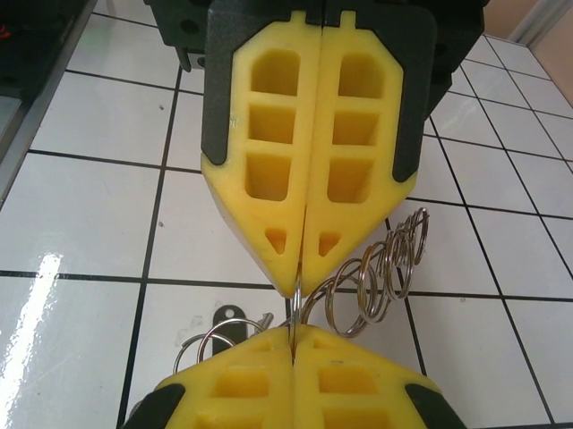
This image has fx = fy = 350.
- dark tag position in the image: (x=229, y=328)
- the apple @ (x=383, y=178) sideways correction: Not in the image
